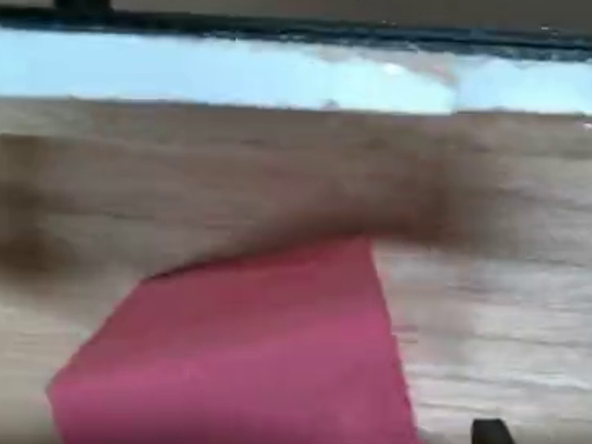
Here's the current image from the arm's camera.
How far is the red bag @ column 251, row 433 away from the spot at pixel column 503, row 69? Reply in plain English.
Roughly 3 inches.
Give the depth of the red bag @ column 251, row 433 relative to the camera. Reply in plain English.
Roughly 4 inches.
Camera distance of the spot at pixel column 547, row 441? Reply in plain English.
Looks like 7 inches.
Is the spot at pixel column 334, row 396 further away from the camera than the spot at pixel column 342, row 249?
No
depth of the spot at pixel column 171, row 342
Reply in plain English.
Roughly 5 inches.
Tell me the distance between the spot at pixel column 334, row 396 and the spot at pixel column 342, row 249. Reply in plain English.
My estimate is 2 inches.
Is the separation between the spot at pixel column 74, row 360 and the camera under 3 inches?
No
